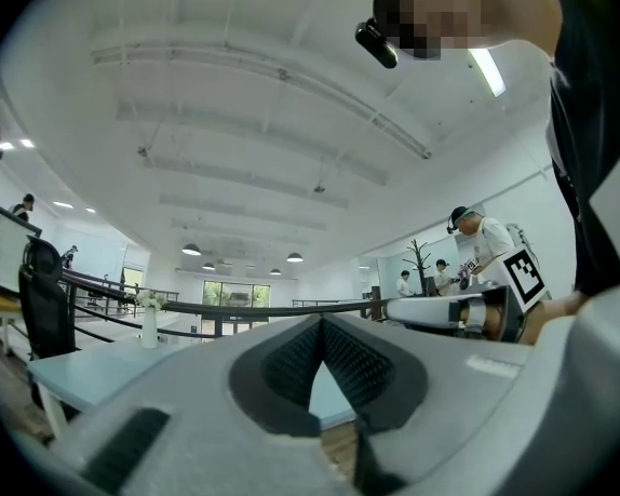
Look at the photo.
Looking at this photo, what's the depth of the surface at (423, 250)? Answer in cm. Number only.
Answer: 430.4
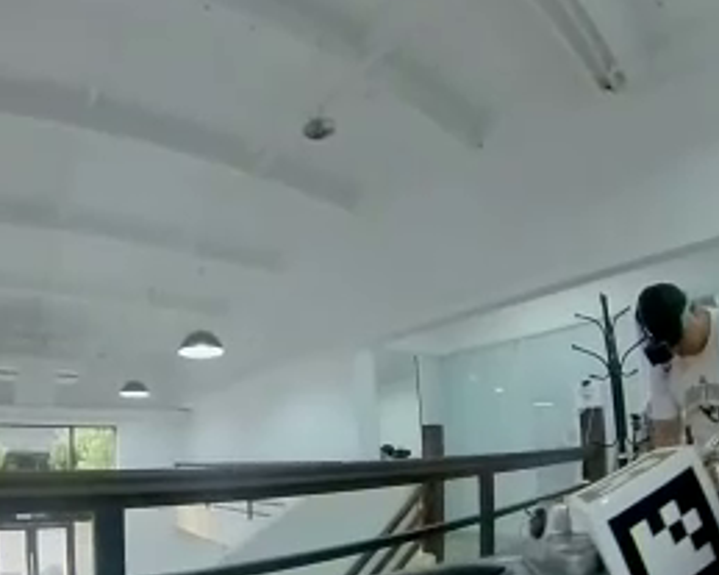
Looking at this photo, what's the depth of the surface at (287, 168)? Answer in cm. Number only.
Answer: 422.5
